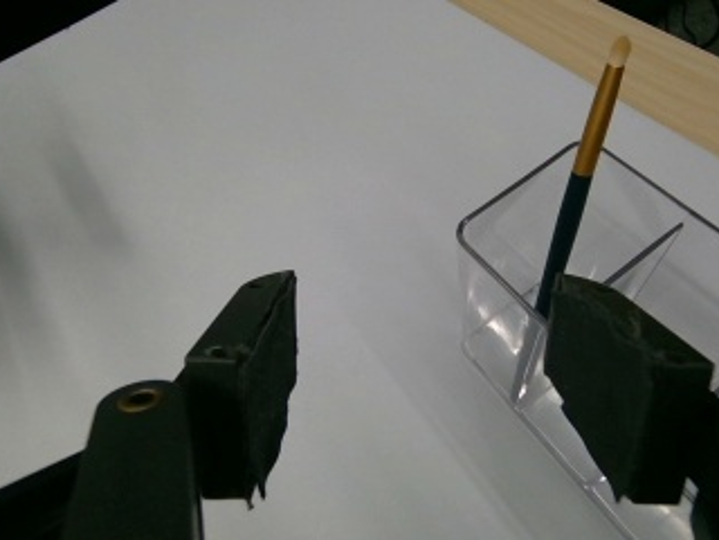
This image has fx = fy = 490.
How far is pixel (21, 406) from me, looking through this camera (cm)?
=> 28.2
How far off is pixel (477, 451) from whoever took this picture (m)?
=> 0.218
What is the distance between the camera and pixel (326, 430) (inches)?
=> 9.3
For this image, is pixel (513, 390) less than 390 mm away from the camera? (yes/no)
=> yes
